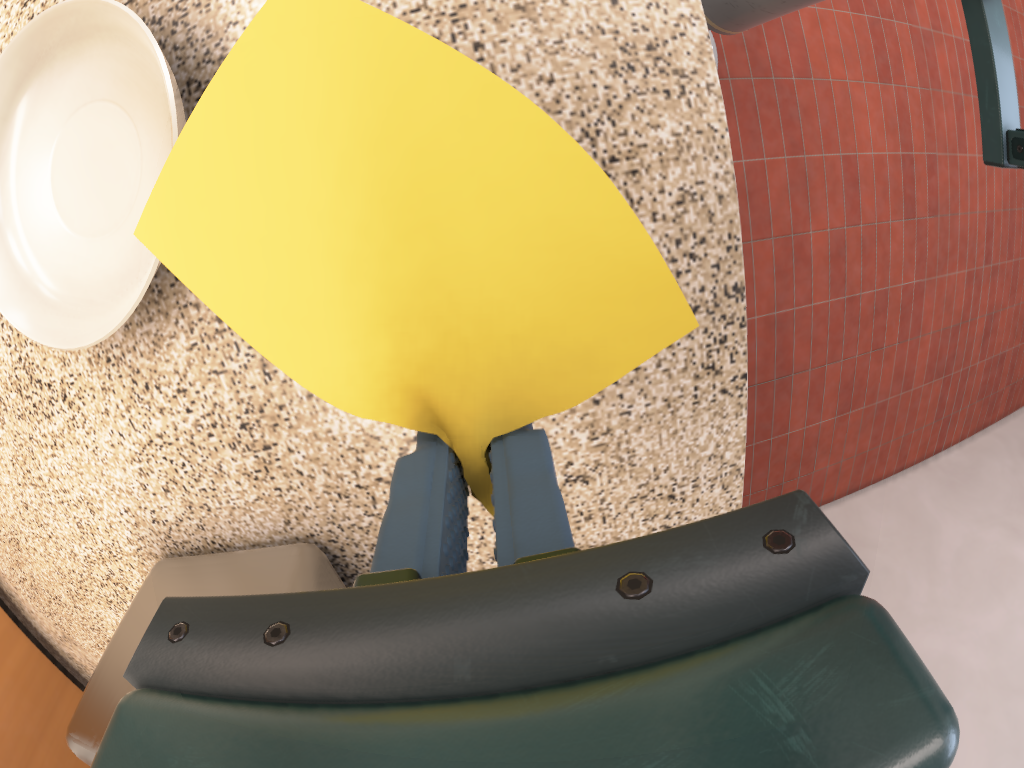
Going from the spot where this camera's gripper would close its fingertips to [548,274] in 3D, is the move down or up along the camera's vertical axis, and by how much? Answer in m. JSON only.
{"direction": "up", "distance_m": 0.036}

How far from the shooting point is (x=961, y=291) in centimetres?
124.2

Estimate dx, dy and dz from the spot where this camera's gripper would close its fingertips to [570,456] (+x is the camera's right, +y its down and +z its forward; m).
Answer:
(0.048, 0.035, 0.151)

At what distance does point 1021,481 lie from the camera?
47.80 inches

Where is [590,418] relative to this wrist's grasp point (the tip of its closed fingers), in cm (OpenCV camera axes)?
(5.9, 1.0, 14.0)

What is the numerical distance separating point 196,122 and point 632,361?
0.136 m

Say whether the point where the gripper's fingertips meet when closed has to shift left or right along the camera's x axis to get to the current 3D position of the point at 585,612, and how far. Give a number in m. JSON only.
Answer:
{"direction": "right", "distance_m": 0.020}

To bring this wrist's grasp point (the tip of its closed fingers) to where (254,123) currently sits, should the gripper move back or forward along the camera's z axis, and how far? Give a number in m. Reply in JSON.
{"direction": "back", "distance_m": 0.051}

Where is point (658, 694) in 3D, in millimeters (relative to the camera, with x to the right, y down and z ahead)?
(15, 32, 41)

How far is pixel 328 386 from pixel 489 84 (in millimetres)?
84

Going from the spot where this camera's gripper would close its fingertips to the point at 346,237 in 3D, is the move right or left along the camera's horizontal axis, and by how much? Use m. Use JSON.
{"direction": "left", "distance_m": 0.029}

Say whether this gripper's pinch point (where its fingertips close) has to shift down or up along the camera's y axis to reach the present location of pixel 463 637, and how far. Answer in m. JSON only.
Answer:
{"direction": "down", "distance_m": 0.020}

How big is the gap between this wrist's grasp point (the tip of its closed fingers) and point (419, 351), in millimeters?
46

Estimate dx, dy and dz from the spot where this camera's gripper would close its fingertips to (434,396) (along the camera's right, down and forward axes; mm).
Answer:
(-8, -8, -38)

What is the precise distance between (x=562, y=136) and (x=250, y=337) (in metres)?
0.093

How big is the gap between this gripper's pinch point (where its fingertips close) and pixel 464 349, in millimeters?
46

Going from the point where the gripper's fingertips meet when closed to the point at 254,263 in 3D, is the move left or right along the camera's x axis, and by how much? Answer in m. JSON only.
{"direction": "left", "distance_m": 0.056}

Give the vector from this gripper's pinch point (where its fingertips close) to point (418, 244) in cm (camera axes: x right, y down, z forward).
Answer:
(-1.1, -4.3, -4.6)

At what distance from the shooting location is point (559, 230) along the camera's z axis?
4.08 inches

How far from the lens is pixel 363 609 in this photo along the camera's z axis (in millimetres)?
60
